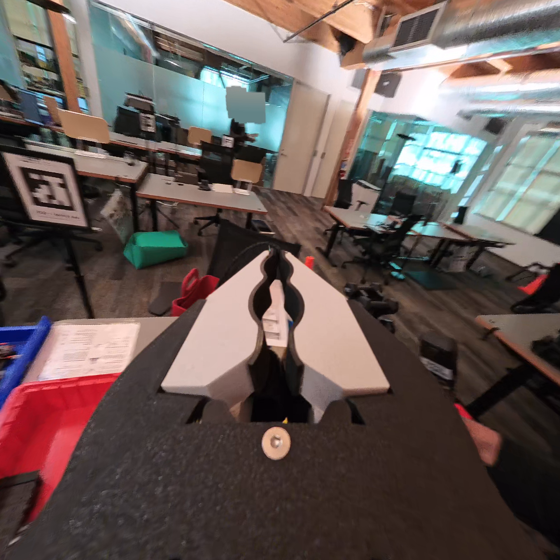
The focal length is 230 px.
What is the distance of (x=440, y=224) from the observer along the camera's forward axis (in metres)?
4.366

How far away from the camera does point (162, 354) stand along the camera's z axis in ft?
0.241

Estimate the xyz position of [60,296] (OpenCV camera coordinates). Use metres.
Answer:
(-1.678, 0.124, 1.796)

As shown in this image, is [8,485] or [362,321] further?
[8,485]

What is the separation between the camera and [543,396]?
6.964ft

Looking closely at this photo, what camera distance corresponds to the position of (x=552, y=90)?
3.426 meters

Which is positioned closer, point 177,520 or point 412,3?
point 177,520

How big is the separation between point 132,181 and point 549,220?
6825 millimetres

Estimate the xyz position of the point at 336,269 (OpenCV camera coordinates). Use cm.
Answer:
(80.1, -15.6, 335.2)

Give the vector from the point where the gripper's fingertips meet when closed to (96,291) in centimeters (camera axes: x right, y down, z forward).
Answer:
(-150.3, 10.6, 177.0)

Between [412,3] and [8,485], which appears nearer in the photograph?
[8,485]

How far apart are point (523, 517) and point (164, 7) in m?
6.721

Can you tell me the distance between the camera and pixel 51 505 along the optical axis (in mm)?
45

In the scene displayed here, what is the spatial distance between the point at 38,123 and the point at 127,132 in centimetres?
145.8

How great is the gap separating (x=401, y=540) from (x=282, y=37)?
22.383ft

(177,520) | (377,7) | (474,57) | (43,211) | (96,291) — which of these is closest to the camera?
(177,520)

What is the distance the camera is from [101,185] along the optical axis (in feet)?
12.356

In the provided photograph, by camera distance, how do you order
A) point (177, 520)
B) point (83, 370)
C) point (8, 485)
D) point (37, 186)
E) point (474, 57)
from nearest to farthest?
point (177, 520)
point (8, 485)
point (83, 370)
point (37, 186)
point (474, 57)

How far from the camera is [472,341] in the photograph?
265.0 centimetres

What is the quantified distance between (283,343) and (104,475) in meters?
0.601

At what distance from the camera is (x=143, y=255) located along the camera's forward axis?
2204mm

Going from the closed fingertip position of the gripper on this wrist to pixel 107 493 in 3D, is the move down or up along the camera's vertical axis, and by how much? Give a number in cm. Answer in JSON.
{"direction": "down", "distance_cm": 5.3}

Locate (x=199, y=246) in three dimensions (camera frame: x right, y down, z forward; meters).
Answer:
(-1.003, -0.421, 2.933)

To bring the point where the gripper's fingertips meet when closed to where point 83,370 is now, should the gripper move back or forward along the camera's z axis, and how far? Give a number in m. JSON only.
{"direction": "forward", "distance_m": 0.502}

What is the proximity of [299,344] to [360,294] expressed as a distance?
789 millimetres

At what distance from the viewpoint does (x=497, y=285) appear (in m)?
4.447

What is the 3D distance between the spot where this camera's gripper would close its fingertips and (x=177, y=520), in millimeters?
127
